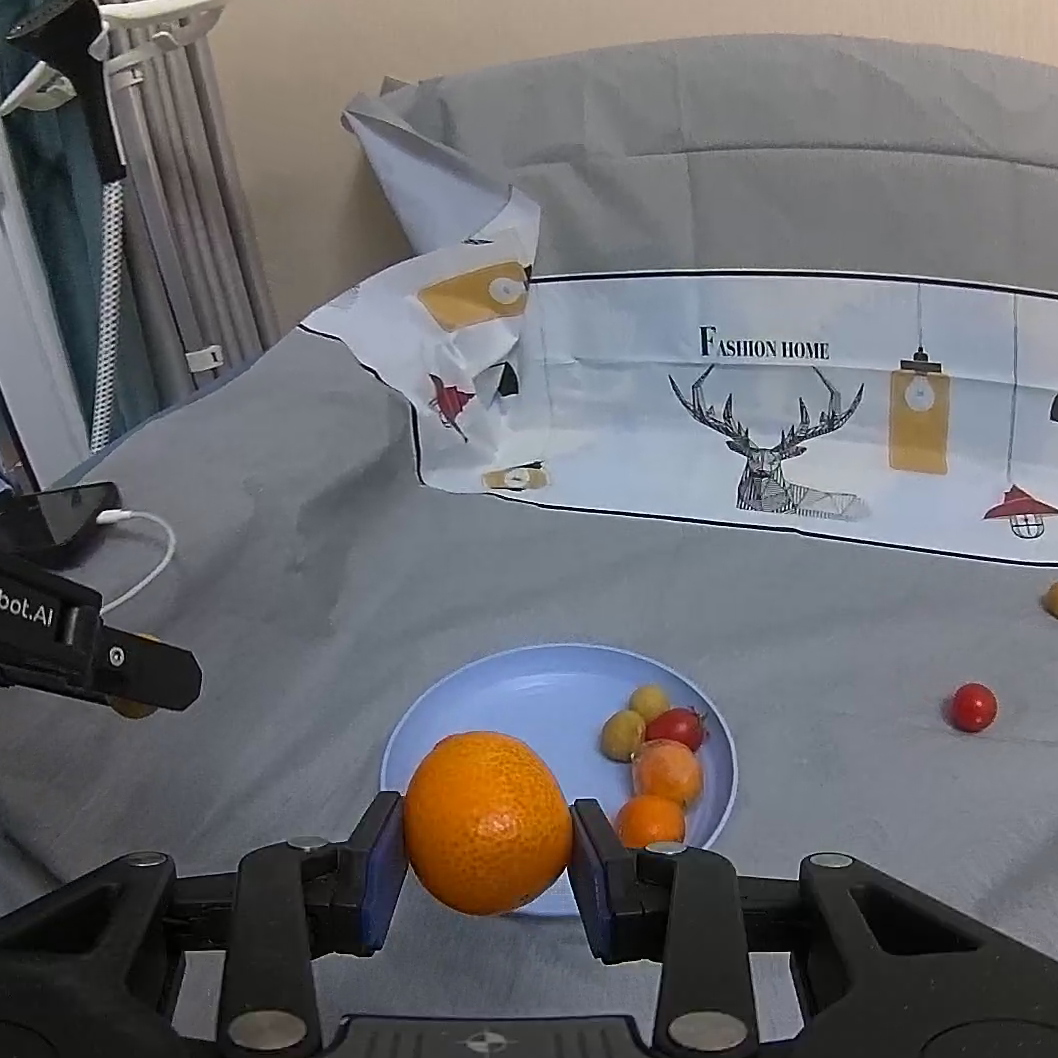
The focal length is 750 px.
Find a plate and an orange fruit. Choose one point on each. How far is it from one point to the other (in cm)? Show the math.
Plate: pixel (548, 695), depth ≈ 46.7 cm
Orange fruit: pixel (487, 822), depth ≈ 11.9 cm
Offset across the image ≈ 3.7 cm
Depth offset = 46.7 − 11.9 = 34.8 cm
Total distance = √(offset across the image² + depth offset²) = √(3.7² + 34.8²) = 35.0 cm
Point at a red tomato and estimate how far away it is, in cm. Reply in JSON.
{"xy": [971, 705], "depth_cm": 38.9}
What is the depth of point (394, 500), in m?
0.64
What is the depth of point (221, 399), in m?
0.54
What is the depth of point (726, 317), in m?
0.64
